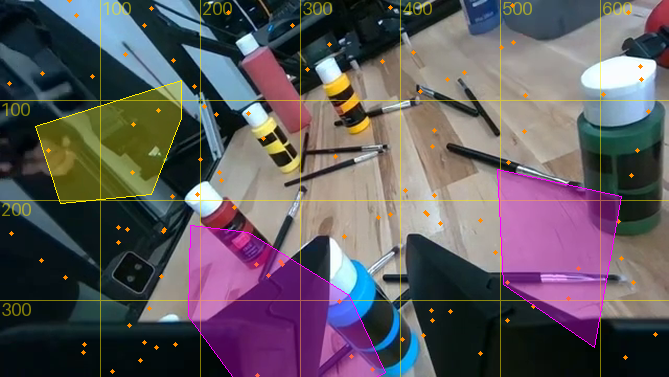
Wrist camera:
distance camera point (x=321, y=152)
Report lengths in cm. 47.2cm
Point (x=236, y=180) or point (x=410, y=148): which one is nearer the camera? point (x=410, y=148)
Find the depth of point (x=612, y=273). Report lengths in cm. 18.7cm
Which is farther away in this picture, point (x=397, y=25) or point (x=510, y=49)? point (x=397, y=25)
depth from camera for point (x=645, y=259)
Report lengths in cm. 18.4cm
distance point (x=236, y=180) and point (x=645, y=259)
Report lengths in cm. 50.6cm
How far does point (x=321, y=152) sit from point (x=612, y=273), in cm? 35.1cm
